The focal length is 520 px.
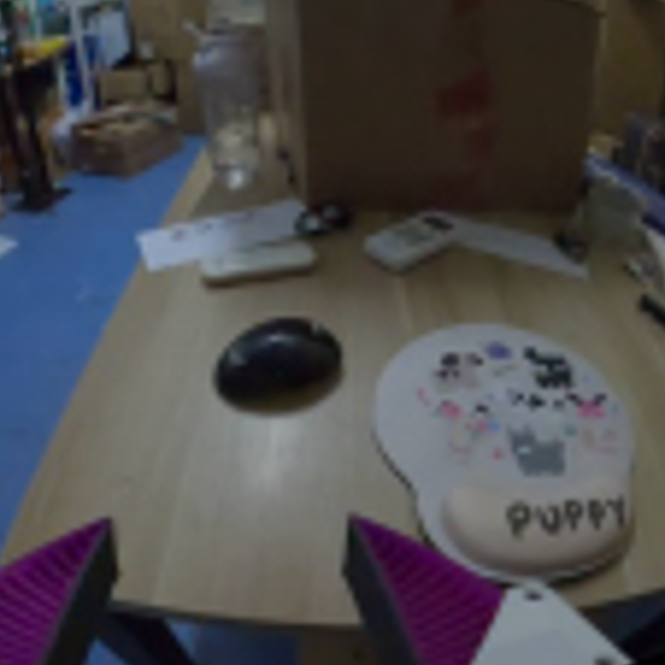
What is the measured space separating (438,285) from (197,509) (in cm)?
33.6

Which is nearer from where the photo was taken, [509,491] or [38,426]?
[509,491]

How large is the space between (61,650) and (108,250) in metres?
2.147

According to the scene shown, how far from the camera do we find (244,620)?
0.859 ft

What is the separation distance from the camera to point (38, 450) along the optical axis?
118.7 centimetres

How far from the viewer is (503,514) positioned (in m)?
0.305

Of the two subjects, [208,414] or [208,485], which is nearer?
[208,485]

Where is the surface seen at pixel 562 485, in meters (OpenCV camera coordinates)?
(0.169, 0.106, 0.330)

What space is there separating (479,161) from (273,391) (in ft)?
1.406

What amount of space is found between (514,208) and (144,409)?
22.11 inches

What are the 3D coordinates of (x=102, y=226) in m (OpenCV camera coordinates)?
(-1.033, -0.493, 2.157)

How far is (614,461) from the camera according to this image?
0.352m

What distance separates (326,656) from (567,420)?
12.83 inches

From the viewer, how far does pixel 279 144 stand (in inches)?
32.99

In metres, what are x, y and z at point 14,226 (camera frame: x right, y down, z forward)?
(-1.558, -0.542, 2.180)

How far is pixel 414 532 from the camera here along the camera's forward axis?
0.314m

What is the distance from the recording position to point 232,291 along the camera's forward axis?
511 mm

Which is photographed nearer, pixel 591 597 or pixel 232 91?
pixel 591 597

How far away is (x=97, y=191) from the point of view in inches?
97.89

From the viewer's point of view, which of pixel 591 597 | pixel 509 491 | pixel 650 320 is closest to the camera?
pixel 591 597

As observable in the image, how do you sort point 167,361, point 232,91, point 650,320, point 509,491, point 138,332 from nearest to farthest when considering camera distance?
point 509,491
point 167,361
point 138,332
point 650,320
point 232,91

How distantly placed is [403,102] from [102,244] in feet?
5.972

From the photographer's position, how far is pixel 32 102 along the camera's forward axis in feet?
7.478
